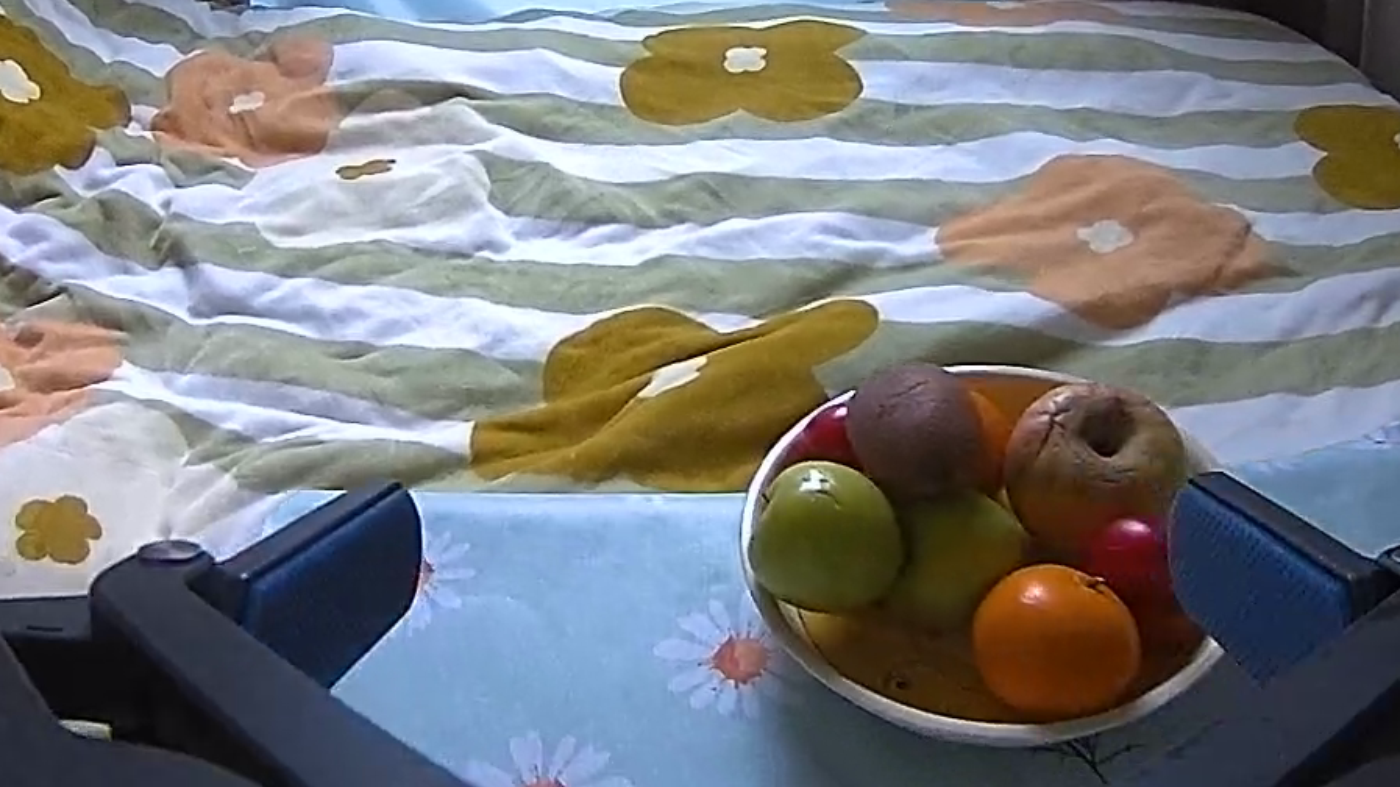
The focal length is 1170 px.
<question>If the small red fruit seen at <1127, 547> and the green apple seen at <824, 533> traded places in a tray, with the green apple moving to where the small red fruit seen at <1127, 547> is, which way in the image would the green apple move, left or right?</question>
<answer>Right.</answer>
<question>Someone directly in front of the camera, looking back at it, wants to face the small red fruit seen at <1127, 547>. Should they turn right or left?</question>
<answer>Left.</answer>
